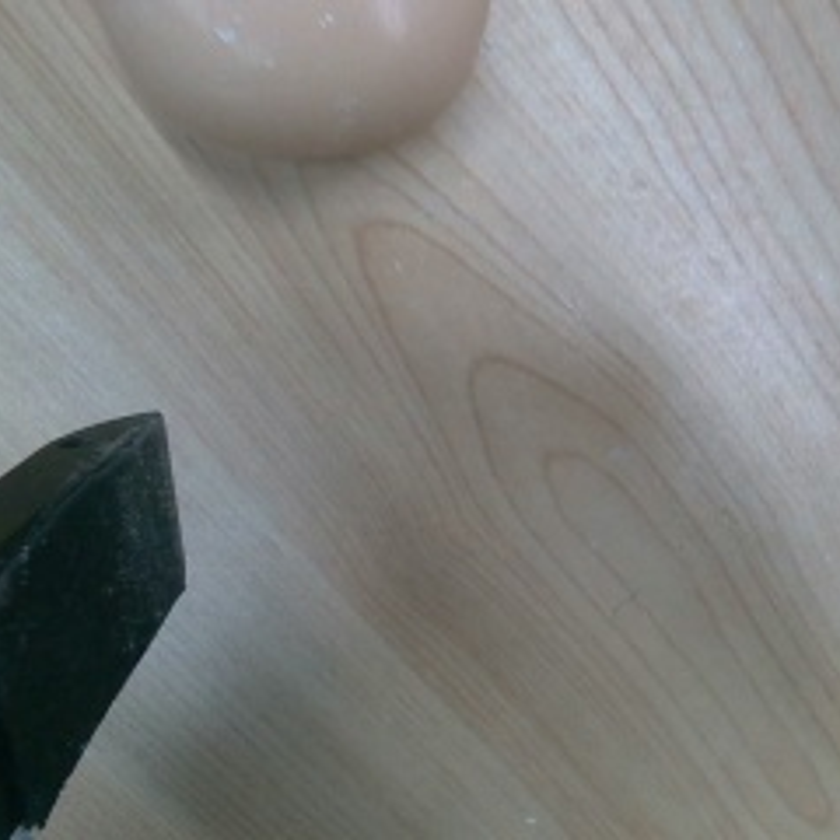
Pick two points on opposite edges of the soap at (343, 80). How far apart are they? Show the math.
True size ≈ 4.9 cm
Edges: (131, 80), (467, 80)
Apparent size = 467 − 131 = 336 px
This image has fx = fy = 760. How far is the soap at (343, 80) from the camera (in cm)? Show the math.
Depth = focal length × true size ÷ apparent size = 760 × 4.9 ÷ 336 = 11.1 cm
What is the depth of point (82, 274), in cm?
12.3
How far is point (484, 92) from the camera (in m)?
0.122
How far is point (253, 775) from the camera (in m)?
0.148
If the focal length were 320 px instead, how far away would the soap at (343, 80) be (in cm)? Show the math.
Depth = focal length × true size ÷ apparent size = 320 × 4.9 ÷ 336 = 4.7 cm
